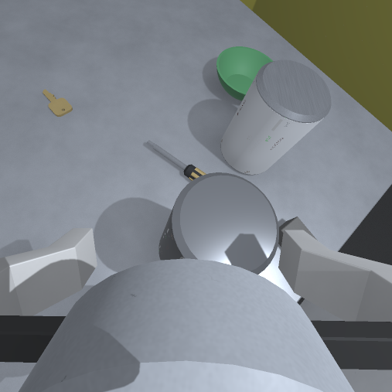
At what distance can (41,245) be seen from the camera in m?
0.209

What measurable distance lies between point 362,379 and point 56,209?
68.6cm

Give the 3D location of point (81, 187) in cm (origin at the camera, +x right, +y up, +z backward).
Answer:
(-12.8, 0.9, -23.7)

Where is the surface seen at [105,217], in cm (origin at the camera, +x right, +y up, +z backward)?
(-9.8, -2.3, -23.2)

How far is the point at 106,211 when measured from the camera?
9.23 inches

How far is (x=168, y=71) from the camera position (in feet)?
1.074

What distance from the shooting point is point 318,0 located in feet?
1.630

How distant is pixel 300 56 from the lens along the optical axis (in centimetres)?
41.0

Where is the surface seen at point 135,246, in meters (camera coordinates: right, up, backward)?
(-0.064, -0.052, -0.229)

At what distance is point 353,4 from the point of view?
0.463m

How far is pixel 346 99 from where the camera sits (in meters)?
0.391

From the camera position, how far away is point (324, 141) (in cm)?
34.4

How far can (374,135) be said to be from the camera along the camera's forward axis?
0.374 metres
